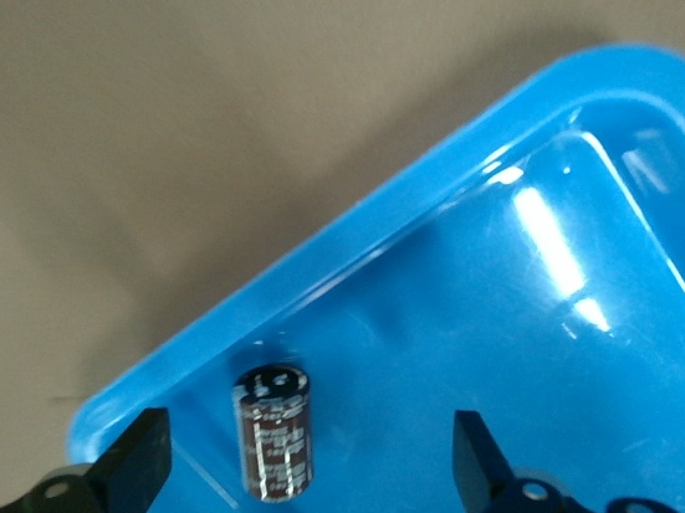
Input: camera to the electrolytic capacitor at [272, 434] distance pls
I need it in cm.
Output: 18.1
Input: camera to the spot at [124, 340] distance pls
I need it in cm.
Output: 21.0
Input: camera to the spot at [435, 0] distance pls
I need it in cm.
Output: 15.7
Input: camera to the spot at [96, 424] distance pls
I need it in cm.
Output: 18.1
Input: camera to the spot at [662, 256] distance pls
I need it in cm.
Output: 17.4
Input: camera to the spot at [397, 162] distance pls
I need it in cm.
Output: 17.5
